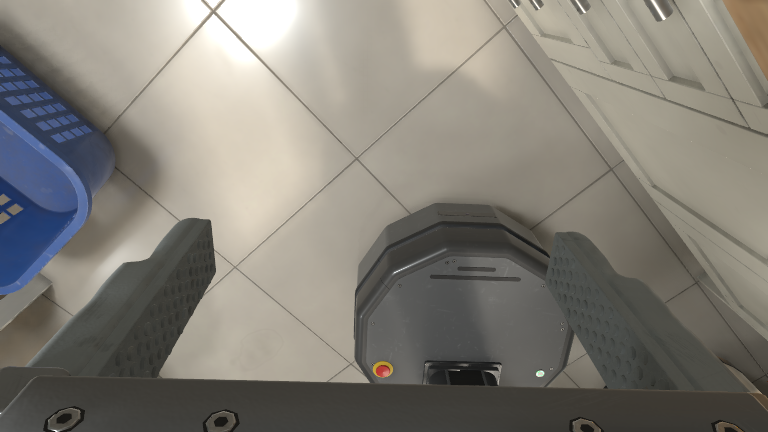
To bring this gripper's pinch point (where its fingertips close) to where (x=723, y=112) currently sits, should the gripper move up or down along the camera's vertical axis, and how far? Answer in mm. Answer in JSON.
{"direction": "up", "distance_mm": 112}

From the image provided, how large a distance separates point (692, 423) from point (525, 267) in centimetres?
101.6

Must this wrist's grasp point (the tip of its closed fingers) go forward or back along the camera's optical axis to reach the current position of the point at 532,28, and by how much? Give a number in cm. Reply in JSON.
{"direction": "forward", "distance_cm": 75.6}

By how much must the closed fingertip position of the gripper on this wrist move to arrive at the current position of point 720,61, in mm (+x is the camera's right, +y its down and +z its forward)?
(283, -142, 251)

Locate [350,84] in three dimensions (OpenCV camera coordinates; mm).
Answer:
(-78, -305, 1141)

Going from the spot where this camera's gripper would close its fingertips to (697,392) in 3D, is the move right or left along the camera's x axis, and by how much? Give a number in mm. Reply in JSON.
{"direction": "right", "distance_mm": 49}

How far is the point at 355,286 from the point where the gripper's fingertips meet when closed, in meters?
1.217

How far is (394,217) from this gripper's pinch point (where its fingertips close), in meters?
1.118

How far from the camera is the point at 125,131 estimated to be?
3.859ft

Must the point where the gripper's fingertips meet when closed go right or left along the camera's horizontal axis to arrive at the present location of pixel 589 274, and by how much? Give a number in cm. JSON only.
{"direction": "right", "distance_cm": 5.7}

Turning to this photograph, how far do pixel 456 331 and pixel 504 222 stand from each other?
27.9cm

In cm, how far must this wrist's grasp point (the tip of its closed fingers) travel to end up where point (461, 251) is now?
88.7

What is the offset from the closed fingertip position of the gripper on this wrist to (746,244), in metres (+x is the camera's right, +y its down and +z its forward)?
(0.562, 0.032, 0.600)

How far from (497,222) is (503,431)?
3.594ft

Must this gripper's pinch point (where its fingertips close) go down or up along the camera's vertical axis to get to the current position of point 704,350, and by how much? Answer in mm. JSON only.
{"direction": "down", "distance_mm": 17}

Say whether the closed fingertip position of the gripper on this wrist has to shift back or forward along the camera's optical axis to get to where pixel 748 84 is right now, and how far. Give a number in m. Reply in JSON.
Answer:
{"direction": "forward", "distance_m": 0.239}

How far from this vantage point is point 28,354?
1.438 metres

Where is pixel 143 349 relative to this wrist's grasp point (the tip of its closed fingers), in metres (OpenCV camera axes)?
(-0.054, 0.018, -0.054)

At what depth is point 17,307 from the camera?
3.991ft

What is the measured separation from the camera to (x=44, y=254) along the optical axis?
1.004m
